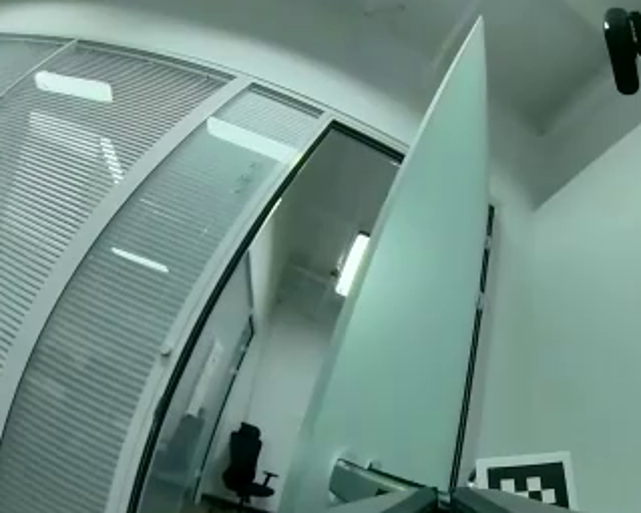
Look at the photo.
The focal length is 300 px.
Question: Given 2 m, is the spot at pixel (511,357) nearer the camera than that? Reply YES or NO.
Answer: YES

Question: What's the length of the vector from the spot at pixel (376,81) to the spot at pixel (477,391) (m)?
Answer: 1.713 m

Question: How much farther from the viewer is the spot at pixel (376,81) than the spot at pixel (477,391) (m)?
Answer: 0.890 m

Question: Give me the direct distance from the spot at pixel (607,103) to the spot at pixel (531,270). Report lengths in m.
Answer: 1.426 m

